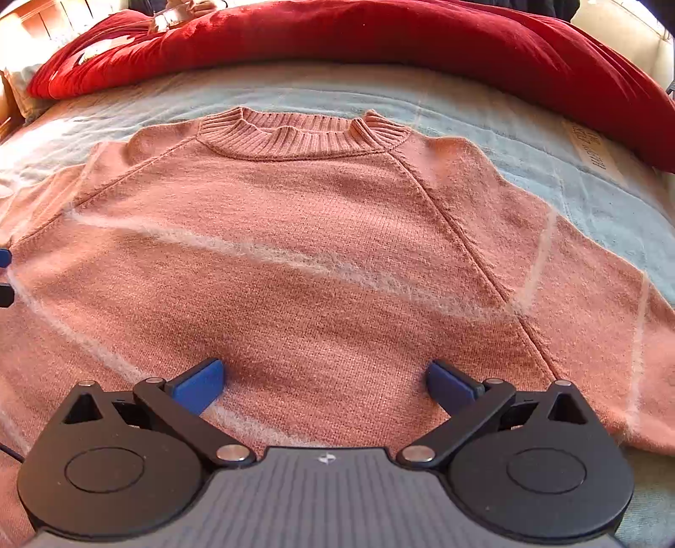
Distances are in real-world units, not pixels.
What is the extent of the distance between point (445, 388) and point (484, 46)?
1.424 feet

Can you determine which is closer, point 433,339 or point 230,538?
point 230,538

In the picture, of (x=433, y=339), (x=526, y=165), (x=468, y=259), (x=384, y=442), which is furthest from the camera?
(x=526, y=165)

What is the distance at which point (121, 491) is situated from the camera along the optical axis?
36 millimetres

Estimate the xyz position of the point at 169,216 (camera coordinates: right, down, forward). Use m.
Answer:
(-0.106, -0.050, 0.192)

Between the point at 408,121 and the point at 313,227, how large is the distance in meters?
0.177

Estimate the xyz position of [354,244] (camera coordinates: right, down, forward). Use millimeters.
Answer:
(16, -25, 171)

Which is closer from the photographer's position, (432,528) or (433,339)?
(432,528)

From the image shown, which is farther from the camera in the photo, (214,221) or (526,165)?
(526,165)

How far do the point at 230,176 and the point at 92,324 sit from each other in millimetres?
142

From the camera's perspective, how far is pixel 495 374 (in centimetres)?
13.0

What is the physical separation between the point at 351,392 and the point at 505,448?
0.280 feet

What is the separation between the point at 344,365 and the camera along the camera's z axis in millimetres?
137

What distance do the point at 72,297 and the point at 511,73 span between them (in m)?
0.538

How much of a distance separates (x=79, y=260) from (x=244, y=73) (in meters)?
0.359

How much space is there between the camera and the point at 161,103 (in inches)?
13.77

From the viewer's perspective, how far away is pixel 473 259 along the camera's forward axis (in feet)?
0.544

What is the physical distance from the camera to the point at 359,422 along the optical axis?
12.4 centimetres

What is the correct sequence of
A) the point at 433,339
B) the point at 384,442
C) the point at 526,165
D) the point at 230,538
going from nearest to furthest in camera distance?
the point at 230,538 < the point at 384,442 < the point at 433,339 < the point at 526,165

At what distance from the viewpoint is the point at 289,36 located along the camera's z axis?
350 millimetres

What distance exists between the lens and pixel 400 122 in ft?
0.861

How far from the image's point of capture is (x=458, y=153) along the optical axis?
20.6 centimetres

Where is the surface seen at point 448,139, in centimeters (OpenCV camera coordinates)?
(9.8, -12.0, 21.8)
